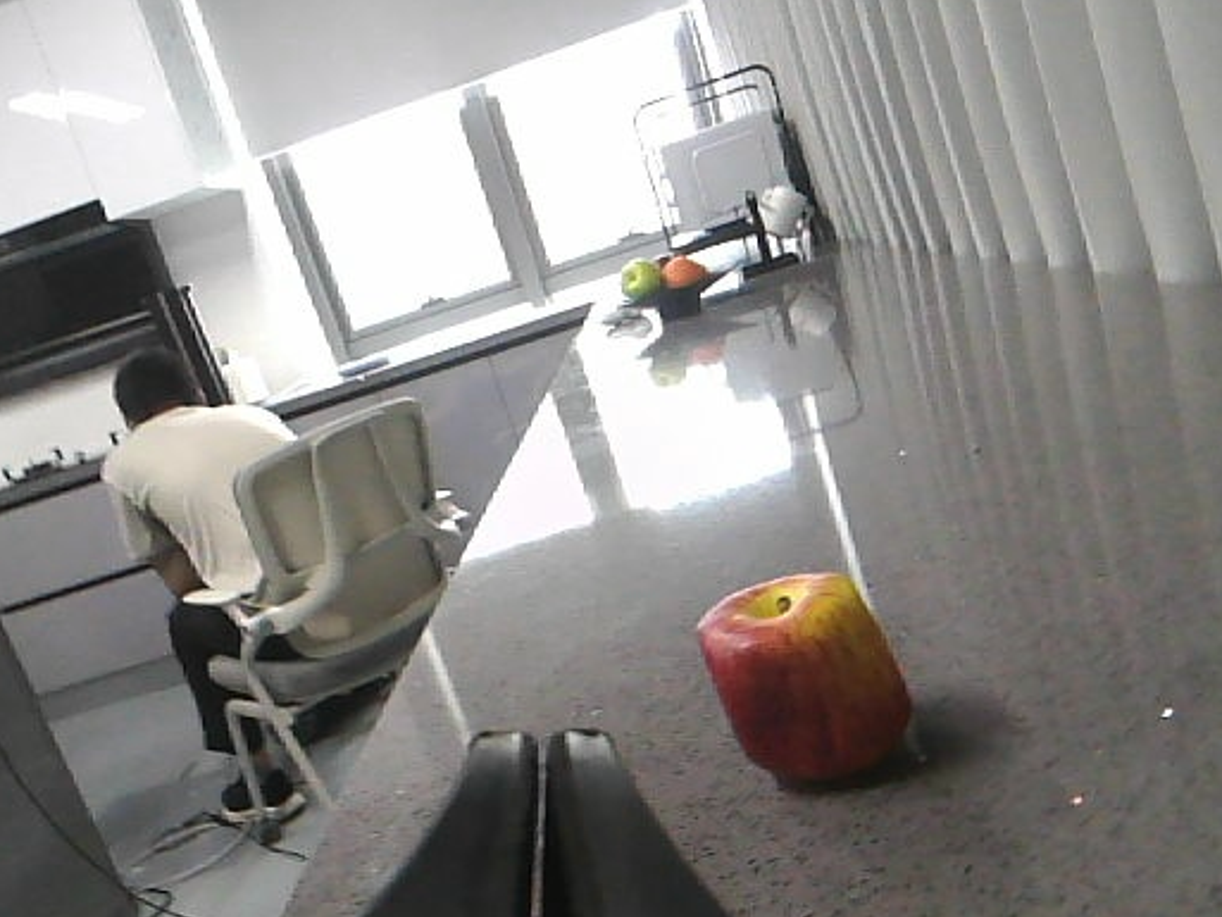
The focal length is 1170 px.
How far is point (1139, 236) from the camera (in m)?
1.17
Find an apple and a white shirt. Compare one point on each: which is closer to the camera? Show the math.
Apple: pixel (801, 665), depth ≈ 39.4 cm
White shirt: pixel (177, 463), depth ≈ 249.5 cm
Comparison: 39.4 < 249.5
Closer: apple
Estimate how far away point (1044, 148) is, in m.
1.32
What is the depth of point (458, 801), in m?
0.11
